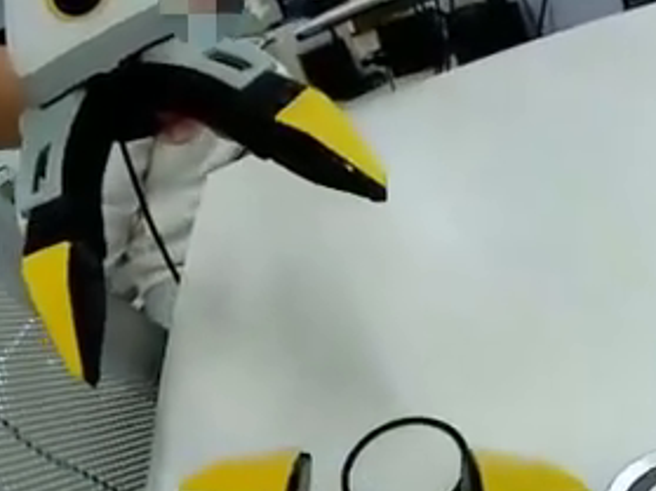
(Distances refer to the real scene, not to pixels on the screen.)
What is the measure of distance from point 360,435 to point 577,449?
0.257 feet

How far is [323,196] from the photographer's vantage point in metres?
0.39

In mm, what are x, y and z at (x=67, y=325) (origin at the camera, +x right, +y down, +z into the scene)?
(-79, 25, 136)

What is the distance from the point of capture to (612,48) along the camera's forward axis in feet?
1.41

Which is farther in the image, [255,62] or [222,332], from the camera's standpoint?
[222,332]

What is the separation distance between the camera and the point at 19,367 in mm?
203

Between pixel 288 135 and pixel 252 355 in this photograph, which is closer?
pixel 288 135

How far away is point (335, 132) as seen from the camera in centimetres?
16.8

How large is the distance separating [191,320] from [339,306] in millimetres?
104

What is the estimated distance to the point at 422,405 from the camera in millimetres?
176

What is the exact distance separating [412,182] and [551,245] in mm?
138

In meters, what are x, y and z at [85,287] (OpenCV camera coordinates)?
(-0.078, 0.014, 0.147)

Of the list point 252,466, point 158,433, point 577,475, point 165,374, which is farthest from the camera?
point 165,374

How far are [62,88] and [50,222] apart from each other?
7.0cm

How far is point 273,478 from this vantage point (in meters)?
0.10

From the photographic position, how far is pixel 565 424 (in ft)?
0.47

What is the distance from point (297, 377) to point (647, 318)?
0.489ft

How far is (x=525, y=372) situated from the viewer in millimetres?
168

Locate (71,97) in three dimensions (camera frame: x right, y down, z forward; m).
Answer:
(-0.112, -0.062, 0.190)

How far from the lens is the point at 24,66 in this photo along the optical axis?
16.9 centimetres

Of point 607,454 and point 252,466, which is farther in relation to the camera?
point 607,454

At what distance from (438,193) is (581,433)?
0.20 m

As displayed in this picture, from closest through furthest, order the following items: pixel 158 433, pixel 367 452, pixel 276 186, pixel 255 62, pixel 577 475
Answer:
pixel 577 475
pixel 367 452
pixel 255 62
pixel 158 433
pixel 276 186
